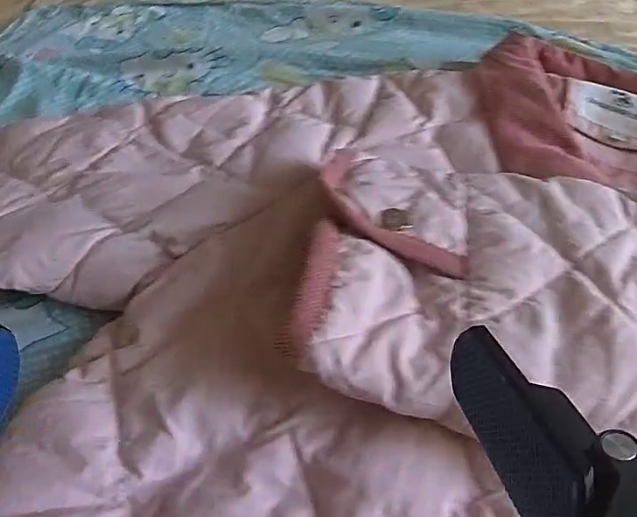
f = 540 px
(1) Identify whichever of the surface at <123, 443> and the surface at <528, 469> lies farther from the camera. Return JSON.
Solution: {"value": "surface at <123, 443>"}
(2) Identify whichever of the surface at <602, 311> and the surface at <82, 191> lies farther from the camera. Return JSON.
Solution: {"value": "surface at <82, 191>"}
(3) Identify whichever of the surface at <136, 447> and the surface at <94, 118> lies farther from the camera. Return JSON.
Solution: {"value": "surface at <94, 118>"}
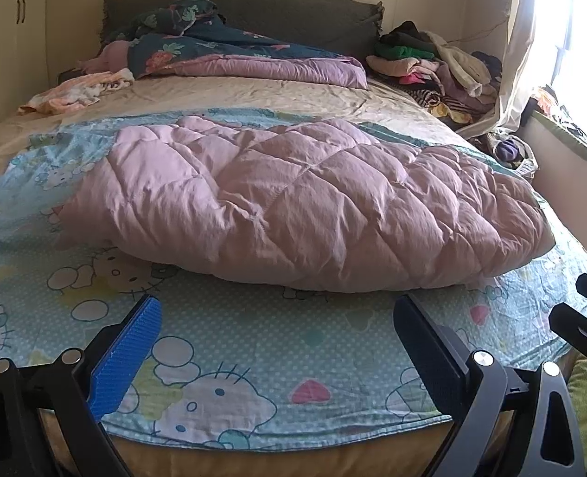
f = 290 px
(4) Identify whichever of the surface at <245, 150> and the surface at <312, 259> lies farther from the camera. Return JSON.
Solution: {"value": "surface at <245, 150>"}
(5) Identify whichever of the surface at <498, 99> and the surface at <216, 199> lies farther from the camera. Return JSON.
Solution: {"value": "surface at <498, 99>"}
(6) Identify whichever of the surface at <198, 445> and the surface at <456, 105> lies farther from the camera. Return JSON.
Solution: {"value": "surface at <456, 105>"}
